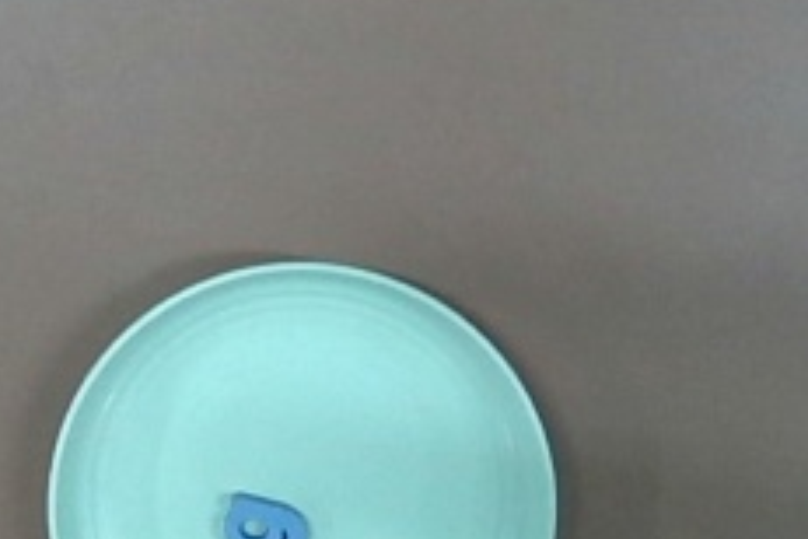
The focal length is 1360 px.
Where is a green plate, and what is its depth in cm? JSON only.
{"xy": [302, 474], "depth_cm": 55.2}
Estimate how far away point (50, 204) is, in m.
0.55
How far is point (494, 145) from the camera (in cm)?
54.1
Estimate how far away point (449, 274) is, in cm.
54.8
